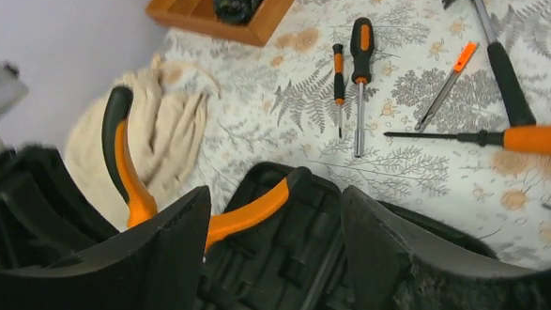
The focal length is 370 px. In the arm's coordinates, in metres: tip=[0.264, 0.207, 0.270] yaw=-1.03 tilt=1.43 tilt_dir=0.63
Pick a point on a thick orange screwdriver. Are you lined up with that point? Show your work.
Thick orange screwdriver: at (549, 139)
Going straight down, the gripper lands at: (421, 288)
Offset right in the picture ≈ 0.136 m
Offset up in the picture ≈ 0.110 m
Picture right, in the arm's axes = (cos(yaw), sin(yaw)) = (cos(-1.03), sin(-1.03)) = (0.515, -0.857)
Picture up, in the arm's axes = (-sin(yaw), cos(yaw)) = (0.857, 0.515)
Move = offset right · picture right + offset up · picture up = 0.136 · (0.515, -0.857) + 0.110 · (0.857, 0.515) = (0.164, -0.060) m
Target = tip + move = (0.264, 0.207) + (0.164, -0.060) = (0.428, 0.147) m
Length of the move = √(0.164² + (-0.060)²) = 0.175 m
Lined up (within 0.02 m)? 0.175 ≥ 0.02, so no
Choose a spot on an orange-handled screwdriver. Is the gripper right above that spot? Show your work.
Orange-handled screwdriver: at (339, 49)
Going straight down, the gripper lands at: (421, 288)
Offset right in the picture ≈ -0.047 m
Offset up in the picture ≈ 0.314 m
Picture right, in the arm's axes = (cos(yaw), sin(yaw)) = (cos(-1.03), sin(-1.03)) = (0.515, -0.857)
Picture up, in the arm's axes = (-sin(yaw), cos(yaw)) = (0.857, 0.515)
Move = offset right · picture right + offset up · picture up = -0.047 · (0.515, -0.857) + 0.314 · (0.857, 0.515) = (0.245, 0.202) m
Target = tip + move = (0.264, 0.207) + (0.245, 0.202) = (0.509, 0.409) m
Length of the move = √(0.245² + 0.202²) = 0.318 m
Lined up (within 0.02 m)? 0.318 ≥ 0.02, so no
